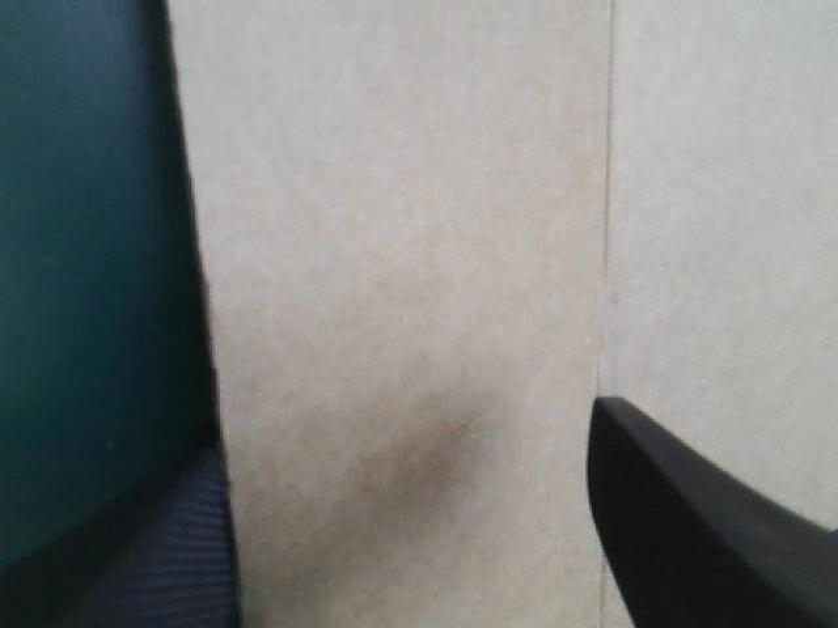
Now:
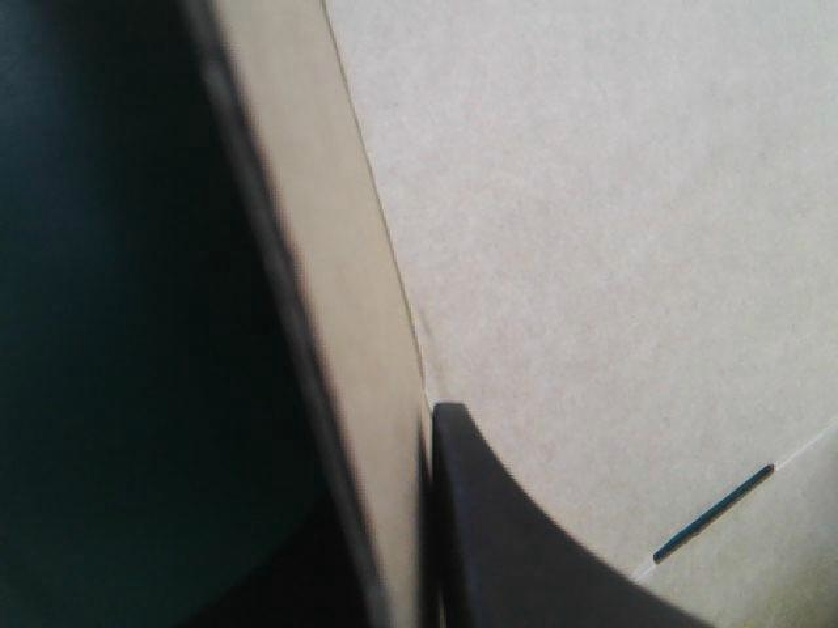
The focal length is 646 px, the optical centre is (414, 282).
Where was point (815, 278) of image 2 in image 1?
out of view
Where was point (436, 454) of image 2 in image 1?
on the gripper
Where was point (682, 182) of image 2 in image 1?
out of view
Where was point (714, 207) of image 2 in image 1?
out of view
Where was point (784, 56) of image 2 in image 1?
out of view
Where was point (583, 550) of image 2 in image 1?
on the gripper
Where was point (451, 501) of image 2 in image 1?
on the gripper
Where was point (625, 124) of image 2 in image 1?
out of view
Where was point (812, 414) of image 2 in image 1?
out of view
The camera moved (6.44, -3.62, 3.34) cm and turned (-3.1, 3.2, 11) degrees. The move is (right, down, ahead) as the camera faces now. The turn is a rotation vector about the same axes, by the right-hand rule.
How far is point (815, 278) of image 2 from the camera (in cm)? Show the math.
Match in image 1: out of view, so can't triangulate
Estimated depth: about 22.9 cm
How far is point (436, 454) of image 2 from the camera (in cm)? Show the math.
Match in image 1: it moves with the camera, so can't triangulate
Estimated depth: about 9.8 cm
